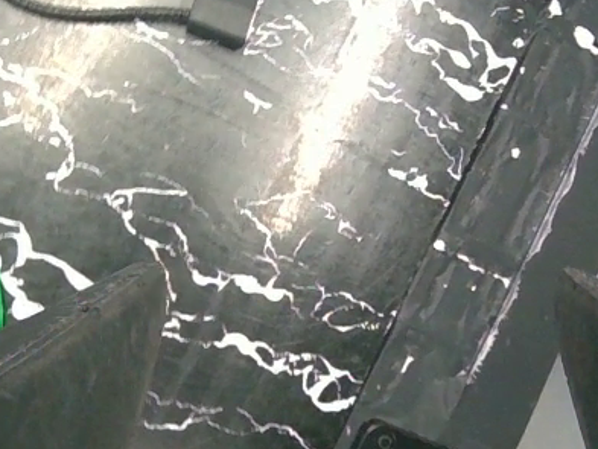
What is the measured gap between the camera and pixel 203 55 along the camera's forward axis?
356mm

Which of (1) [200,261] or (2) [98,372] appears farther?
(1) [200,261]

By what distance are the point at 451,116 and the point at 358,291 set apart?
0.120 metres

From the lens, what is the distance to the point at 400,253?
1.298 feet

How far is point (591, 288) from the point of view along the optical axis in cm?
12.4

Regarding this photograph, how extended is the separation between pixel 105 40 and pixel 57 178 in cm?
7.5

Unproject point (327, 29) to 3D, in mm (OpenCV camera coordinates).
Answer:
(17, -110, 370)

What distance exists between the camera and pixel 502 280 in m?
0.415

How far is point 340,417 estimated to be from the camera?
0.398m

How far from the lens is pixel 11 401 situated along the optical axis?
0.092 meters

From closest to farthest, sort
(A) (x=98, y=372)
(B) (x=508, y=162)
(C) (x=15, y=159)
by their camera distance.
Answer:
(A) (x=98, y=372) → (C) (x=15, y=159) → (B) (x=508, y=162)

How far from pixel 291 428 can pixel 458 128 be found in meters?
0.205

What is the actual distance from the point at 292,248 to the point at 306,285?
2.3 cm

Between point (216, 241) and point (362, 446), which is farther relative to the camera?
point (362, 446)

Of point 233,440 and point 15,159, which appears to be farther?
point 233,440

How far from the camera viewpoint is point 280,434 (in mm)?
391

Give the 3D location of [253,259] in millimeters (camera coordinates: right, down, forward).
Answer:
(-24, 19, 375)

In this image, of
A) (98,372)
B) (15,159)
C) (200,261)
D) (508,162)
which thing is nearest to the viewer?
(98,372)

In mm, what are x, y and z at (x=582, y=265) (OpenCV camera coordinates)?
(190, 28, 426)

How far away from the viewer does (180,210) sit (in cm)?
36.3

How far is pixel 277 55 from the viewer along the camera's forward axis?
14.38 inches

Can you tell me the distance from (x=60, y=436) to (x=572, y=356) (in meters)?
0.099

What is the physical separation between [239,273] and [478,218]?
0.497 ft
